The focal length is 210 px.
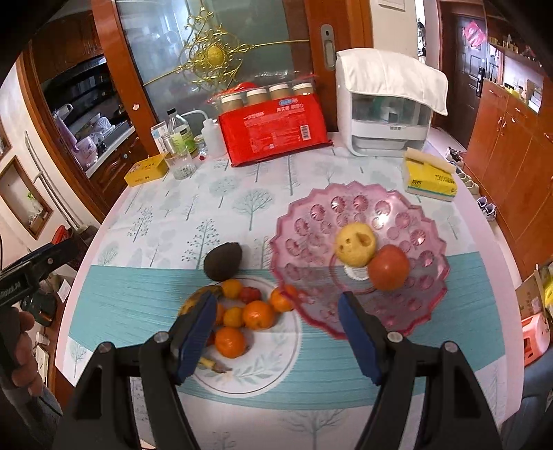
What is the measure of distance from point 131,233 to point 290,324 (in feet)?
1.582

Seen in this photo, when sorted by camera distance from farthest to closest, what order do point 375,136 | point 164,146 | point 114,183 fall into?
point 114,183
point 164,146
point 375,136

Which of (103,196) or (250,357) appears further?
(103,196)

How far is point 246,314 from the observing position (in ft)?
0.925

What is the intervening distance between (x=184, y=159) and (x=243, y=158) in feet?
0.619

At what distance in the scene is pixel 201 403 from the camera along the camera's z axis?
23.1 centimetres

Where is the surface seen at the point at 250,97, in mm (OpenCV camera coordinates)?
(-70, -374, 468)

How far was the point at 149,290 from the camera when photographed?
36.7cm

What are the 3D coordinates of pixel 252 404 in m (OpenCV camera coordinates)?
(-0.035, 0.233, 0.229)

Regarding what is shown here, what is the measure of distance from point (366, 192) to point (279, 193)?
0.199m

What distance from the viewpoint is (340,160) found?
1.726 feet

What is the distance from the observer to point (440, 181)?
361 mm

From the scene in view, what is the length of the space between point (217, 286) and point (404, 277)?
29.0 centimetres

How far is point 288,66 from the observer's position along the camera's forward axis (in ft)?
1.684

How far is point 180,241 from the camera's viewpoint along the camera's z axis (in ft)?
1.426

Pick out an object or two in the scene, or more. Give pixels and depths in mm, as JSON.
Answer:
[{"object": "small red fruit", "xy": [250, 294], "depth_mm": 306}, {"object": "pitted yellow fruit", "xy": [356, 244], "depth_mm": 295}, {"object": "white plate", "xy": [273, 367], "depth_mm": 261}]

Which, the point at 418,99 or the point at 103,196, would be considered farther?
the point at 103,196

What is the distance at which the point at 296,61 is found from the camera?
0.495 m
